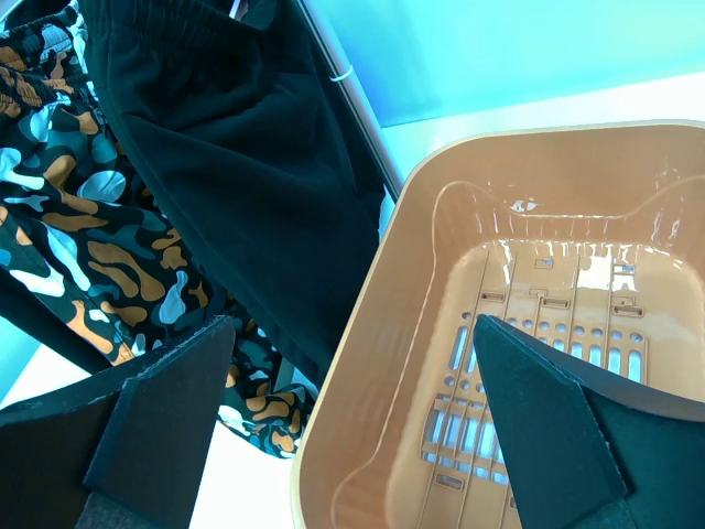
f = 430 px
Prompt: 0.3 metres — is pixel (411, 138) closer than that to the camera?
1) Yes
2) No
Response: 2

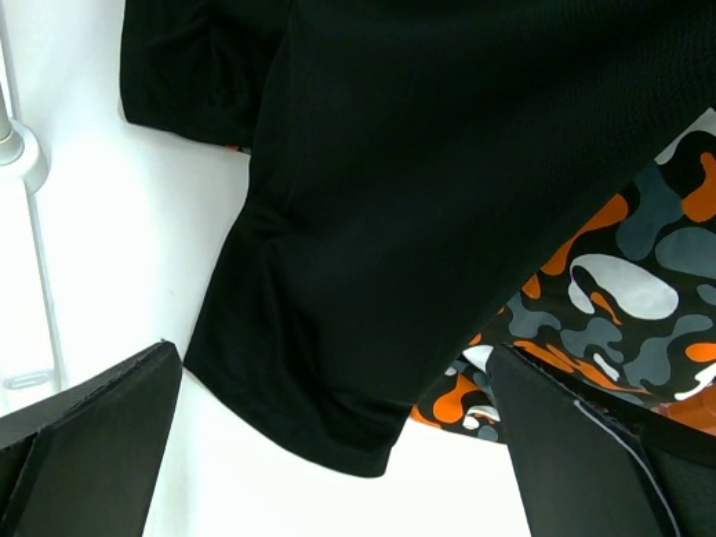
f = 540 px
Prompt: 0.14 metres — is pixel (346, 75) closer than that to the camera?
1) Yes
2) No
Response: 2

